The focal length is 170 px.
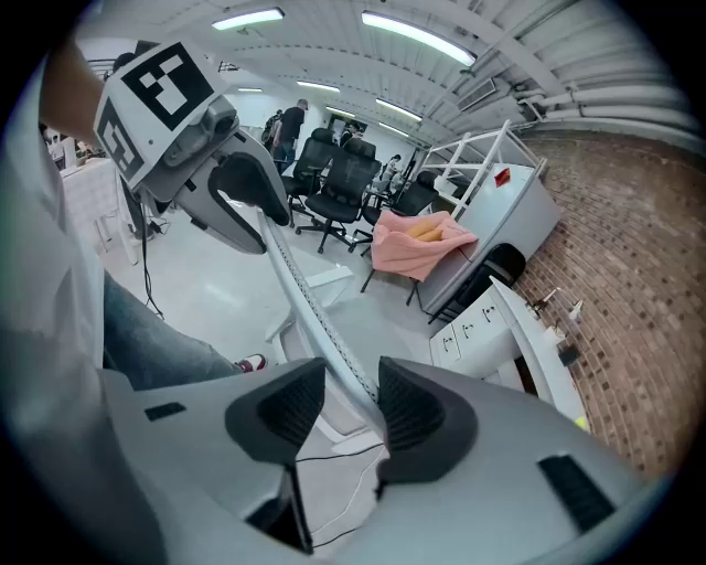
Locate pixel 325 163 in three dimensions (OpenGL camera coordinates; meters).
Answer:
(-0.305, 1.311, -1.689)

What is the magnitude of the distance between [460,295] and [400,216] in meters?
0.94

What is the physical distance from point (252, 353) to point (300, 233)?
1346 mm

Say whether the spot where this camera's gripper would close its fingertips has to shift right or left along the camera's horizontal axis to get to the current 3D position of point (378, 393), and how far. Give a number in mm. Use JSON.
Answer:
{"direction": "right", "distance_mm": 23}

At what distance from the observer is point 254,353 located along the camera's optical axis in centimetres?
79.6

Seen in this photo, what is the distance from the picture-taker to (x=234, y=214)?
0.12 m

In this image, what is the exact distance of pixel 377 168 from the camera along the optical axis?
1.59 meters

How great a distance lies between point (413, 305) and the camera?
1.59 metres

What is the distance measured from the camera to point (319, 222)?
199.6cm

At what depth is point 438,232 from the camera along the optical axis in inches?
51.43

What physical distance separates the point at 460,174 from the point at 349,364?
2791 mm

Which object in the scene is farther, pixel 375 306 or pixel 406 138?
pixel 406 138

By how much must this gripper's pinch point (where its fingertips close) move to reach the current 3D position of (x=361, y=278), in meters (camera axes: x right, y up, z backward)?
(0.090, 0.050, -1.494)

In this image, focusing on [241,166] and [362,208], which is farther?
[362,208]

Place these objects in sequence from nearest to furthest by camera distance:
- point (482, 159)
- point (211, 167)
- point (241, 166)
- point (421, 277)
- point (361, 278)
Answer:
point (211, 167), point (241, 166), point (421, 277), point (361, 278), point (482, 159)

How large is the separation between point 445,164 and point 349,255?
2.07m

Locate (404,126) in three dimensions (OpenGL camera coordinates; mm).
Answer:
(1520, 4476, -3804)

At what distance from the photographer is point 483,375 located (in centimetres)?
103.9

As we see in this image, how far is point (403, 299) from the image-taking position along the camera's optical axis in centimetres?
160.2

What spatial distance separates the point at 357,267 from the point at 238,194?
1.55m

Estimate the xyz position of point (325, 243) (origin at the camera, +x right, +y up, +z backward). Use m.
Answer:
(-0.296, 0.390, -1.827)

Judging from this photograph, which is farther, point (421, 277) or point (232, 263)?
point (421, 277)

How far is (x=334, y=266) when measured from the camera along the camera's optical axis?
1.59 m

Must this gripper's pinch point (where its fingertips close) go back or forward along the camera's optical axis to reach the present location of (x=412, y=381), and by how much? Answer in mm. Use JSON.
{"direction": "back", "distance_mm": 39}

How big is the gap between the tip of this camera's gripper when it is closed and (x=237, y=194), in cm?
21.6

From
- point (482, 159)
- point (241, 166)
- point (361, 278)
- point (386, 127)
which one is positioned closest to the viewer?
point (241, 166)

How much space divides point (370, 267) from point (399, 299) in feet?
1.54
